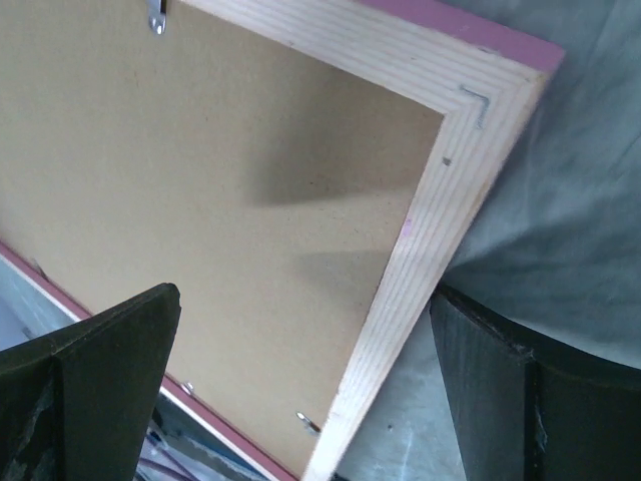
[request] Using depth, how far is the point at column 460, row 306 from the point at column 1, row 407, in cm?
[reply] My estimate is 10.1cm.
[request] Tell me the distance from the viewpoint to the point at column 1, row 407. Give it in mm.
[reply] Roughly 67mm from the viewpoint.
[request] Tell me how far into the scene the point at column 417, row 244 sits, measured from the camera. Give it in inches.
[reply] Depth: 5.1in.
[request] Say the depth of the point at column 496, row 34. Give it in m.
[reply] The camera is 0.093m from the point at column 496, row 34.
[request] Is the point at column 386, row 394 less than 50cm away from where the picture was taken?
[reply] Yes.
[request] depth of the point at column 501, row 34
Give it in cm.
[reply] The depth is 9.3cm.
